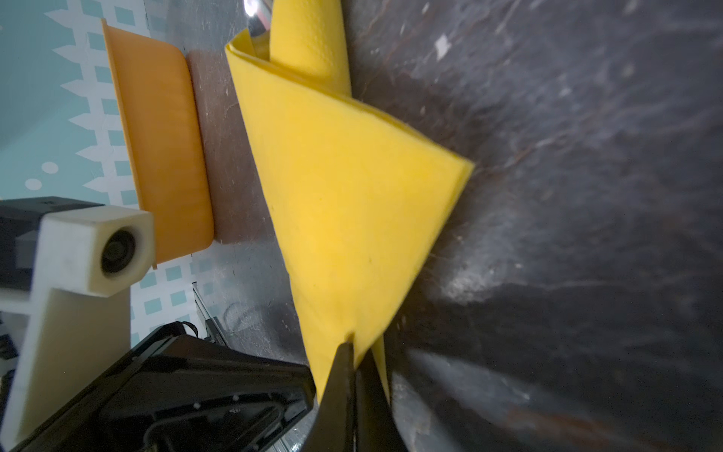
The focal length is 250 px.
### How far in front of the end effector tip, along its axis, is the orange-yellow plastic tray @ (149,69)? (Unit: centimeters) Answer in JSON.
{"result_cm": 22.3}

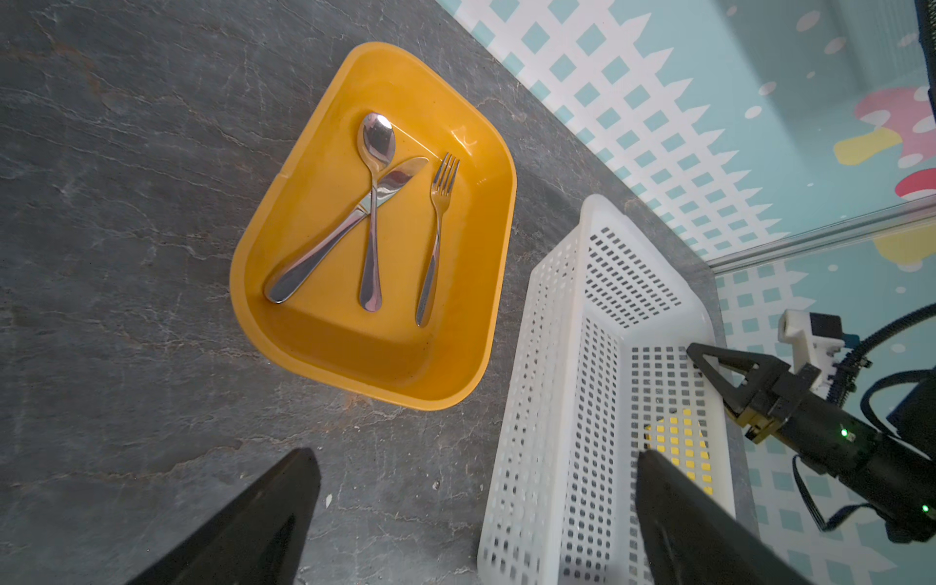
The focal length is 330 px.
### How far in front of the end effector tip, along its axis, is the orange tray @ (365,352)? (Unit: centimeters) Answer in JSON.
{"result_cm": 13.9}

